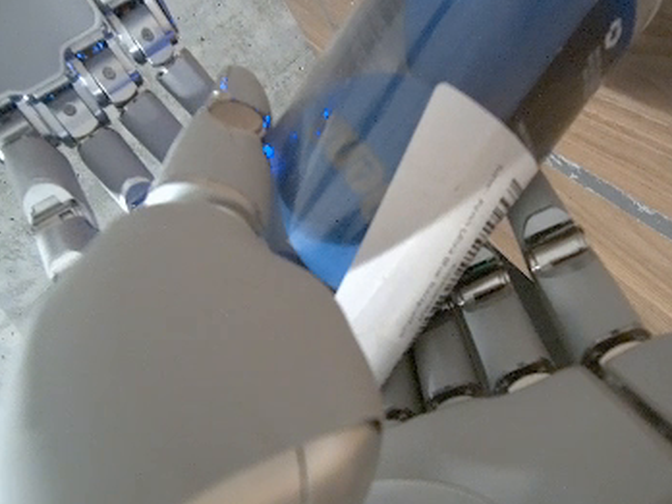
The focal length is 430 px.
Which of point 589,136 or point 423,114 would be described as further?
point 589,136

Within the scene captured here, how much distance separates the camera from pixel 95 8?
0.613 ft

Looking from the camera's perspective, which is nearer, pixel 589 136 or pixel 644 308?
pixel 589 136

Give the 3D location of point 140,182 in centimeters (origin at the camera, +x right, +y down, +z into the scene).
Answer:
(-8.2, -2.6, 19.9)

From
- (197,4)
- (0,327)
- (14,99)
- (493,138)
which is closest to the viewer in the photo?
(493,138)

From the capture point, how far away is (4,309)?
876 mm

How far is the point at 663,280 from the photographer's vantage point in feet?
0.918

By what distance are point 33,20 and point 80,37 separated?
1.4cm

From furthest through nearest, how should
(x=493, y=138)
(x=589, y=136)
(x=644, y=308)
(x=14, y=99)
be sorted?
(x=644, y=308) → (x=589, y=136) → (x=14, y=99) → (x=493, y=138)

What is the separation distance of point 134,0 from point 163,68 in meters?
0.023

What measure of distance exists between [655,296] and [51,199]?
37.7 cm

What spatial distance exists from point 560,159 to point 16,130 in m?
0.315

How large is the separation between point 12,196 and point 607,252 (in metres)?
0.892

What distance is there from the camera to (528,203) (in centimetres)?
10.7

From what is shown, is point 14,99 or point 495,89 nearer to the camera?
point 495,89

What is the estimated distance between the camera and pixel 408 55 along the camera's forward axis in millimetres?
102

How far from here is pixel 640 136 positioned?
22.4 centimetres

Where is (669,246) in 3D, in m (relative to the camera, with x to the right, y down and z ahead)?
(0.215, -0.004, 0.254)

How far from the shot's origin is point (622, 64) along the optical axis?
207 millimetres

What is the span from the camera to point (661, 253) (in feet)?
0.870

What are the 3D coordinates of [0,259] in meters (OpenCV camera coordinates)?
(-0.577, 0.019, 0.836)

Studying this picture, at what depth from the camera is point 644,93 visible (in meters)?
0.206

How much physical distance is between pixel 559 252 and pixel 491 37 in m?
0.047
